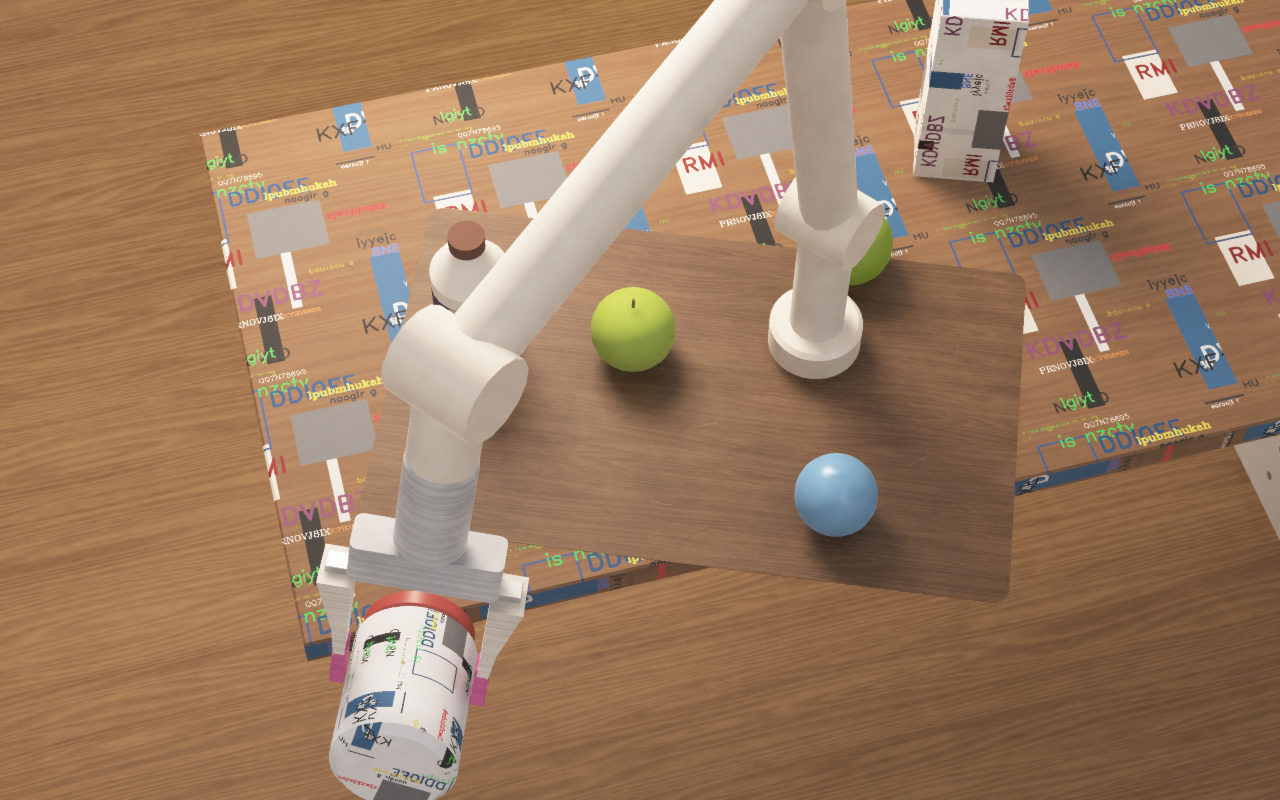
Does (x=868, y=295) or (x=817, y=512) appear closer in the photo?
(x=817, y=512)

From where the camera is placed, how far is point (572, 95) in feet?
6.668

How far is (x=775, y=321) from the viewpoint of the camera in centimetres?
185.2

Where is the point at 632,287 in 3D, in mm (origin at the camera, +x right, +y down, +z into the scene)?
(-6, -94, 1846)

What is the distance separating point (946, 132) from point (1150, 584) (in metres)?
0.945

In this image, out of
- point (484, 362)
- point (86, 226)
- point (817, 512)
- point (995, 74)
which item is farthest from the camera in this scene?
point (86, 226)

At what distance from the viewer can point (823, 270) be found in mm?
1756

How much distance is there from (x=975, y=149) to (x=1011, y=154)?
68mm

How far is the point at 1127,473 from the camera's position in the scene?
276.1 centimetres

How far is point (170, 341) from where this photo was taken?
9.388 feet

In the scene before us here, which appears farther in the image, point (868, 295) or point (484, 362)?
point (868, 295)

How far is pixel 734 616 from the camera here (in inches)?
104.29

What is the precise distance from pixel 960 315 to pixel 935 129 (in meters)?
0.167

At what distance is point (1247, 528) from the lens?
8.921 ft

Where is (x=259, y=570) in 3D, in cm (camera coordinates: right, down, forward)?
(-46.3, 20.7, 267.9)

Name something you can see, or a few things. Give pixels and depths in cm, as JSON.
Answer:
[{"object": "jar", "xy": [405, 699], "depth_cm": 146.1}]

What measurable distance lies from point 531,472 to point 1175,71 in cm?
73.3

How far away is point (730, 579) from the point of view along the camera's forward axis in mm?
2676
